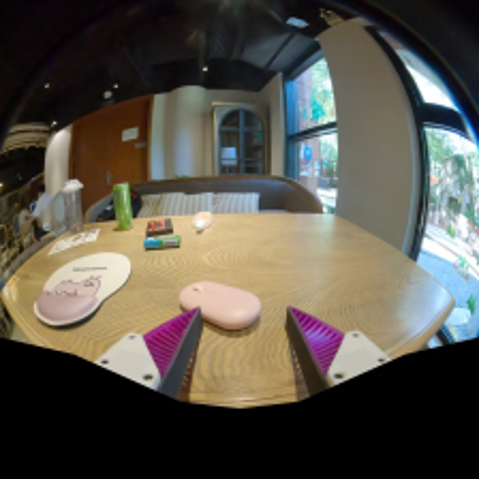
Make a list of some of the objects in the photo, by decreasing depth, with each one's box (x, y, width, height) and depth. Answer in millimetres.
brown wooden door: [71, 96, 81, 116]; 2459 mm
glass door cabinet: [214, 105, 55, 70]; 2362 mm
brown sofa: [86, 175, 237, 47]; 1498 mm
striped cushion: [214, 192, 45, 22]; 1379 mm
striped cushion: [137, 192, 77, 26]; 1337 mm
black red small box: [145, 218, 28, 19]; 489 mm
green can: [113, 184, 20, 47]; 480 mm
green battery pack: [143, 235, 39, 15]; 385 mm
pink computer mouse: [180, 282, 81, 47]; 186 mm

